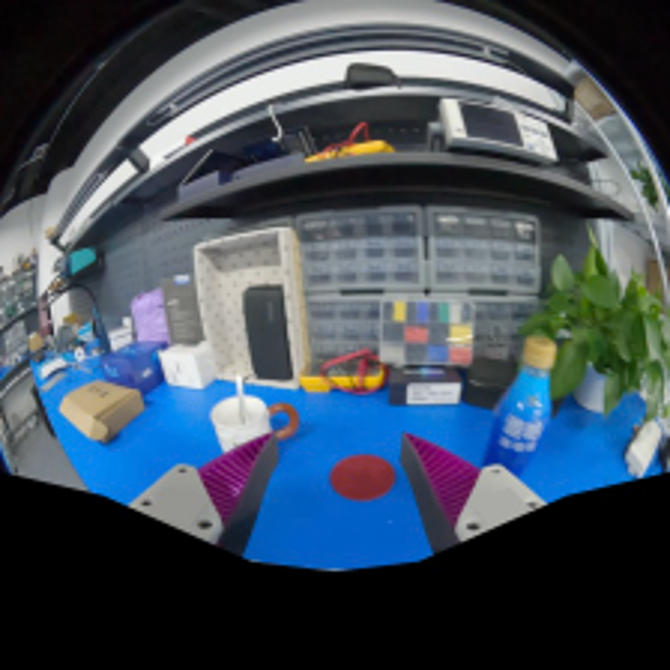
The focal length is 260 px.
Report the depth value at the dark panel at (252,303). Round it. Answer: 53 cm.
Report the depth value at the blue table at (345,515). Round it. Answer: 26 cm.
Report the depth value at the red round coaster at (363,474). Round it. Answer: 32 cm.
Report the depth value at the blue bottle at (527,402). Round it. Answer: 15 cm.
